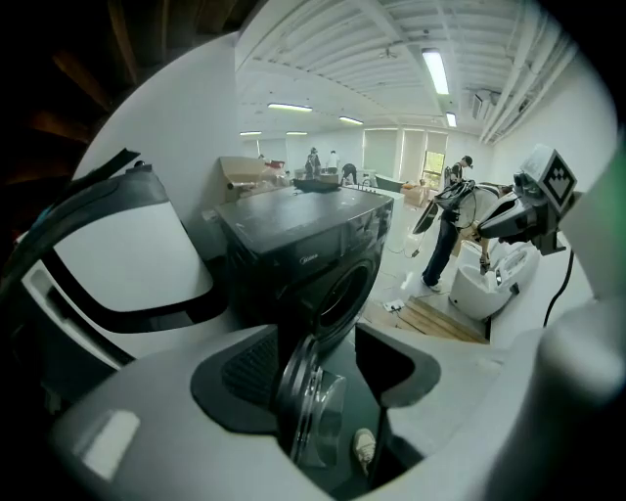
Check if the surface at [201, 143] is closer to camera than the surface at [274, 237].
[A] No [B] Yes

A

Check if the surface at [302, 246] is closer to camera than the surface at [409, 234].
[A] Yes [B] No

A

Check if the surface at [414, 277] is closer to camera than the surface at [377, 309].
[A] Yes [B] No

B

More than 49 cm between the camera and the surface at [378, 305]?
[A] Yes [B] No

A

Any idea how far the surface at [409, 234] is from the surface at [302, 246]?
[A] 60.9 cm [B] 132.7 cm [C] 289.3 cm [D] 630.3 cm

C

